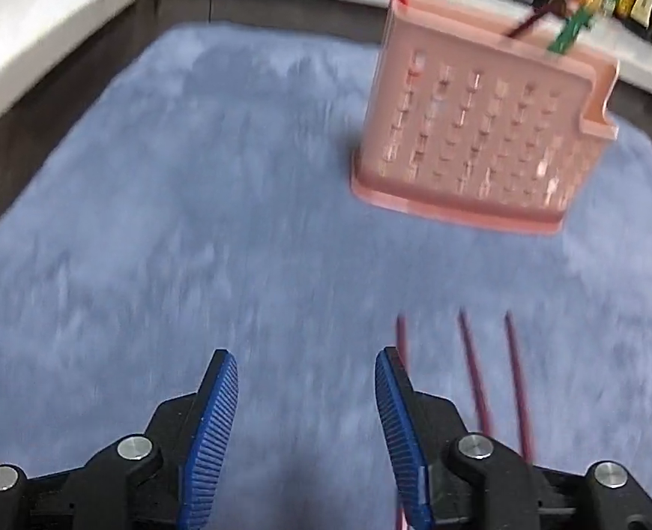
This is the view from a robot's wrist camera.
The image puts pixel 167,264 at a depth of two hundred seventy-seven millimetres.
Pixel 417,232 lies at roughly three hundred thirty-two millimetres from the camera.
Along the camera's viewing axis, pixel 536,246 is three hundred forty-four millimetres out.
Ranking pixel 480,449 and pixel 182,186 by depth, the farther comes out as pixel 182,186.
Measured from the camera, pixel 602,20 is eight hundred fifty-four millimetres away.
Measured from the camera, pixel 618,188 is four hundred thirty millimetres away.
